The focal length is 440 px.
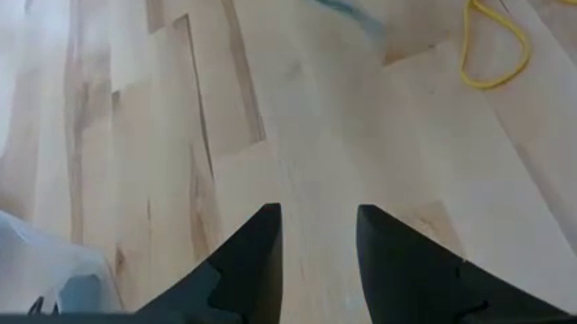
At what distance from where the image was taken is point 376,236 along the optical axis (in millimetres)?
89

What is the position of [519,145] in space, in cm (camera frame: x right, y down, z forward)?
(11.8, -0.9, 22.5)

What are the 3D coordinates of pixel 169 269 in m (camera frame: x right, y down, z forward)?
(-0.078, 0.070, 0.287)

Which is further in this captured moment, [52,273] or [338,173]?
[52,273]

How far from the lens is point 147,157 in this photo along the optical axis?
0.33m

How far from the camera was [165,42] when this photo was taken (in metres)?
0.38

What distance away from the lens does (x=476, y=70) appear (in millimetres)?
249

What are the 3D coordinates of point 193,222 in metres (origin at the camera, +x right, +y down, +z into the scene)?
(-0.063, 0.040, 0.293)

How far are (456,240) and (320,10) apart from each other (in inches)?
7.36

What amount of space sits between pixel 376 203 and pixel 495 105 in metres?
0.08

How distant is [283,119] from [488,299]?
23.7cm

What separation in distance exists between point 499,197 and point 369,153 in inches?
2.87

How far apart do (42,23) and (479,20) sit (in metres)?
0.45

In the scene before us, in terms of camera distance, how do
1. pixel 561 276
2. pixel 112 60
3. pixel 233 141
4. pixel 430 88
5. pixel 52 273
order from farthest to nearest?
pixel 112 60
pixel 52 273
pixel 233 141
pixel 430 88
pixel 561 276

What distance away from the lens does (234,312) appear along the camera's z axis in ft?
0.19

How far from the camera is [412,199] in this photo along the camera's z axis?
238 mm

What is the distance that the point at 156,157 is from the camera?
0.33 meters

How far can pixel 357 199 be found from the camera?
25.1 cm

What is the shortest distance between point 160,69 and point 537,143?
0.931ft

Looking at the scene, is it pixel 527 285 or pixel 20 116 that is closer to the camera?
pixel 527 285

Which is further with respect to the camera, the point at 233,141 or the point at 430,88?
the point at 233,141

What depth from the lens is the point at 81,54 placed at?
1.390 ft

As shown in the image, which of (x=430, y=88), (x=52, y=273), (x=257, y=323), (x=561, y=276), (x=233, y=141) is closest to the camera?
(x=257, y=323)
